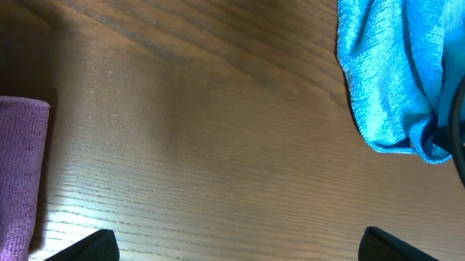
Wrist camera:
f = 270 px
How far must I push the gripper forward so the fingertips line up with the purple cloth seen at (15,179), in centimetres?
approx. 6.8cm

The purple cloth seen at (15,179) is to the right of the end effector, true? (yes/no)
no

